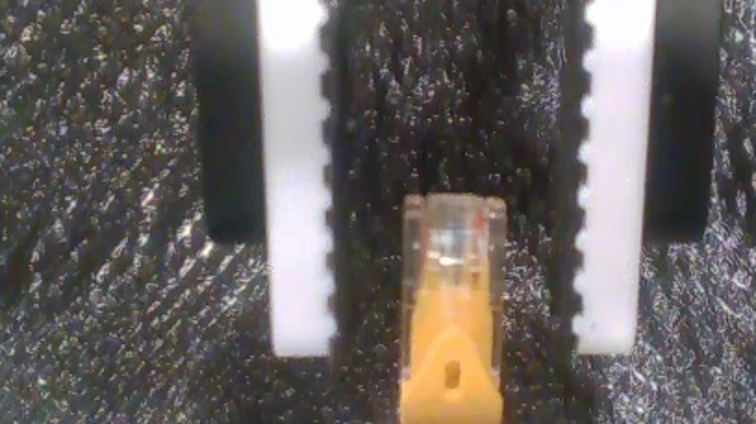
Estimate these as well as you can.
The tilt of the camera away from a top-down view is 9 degrees.
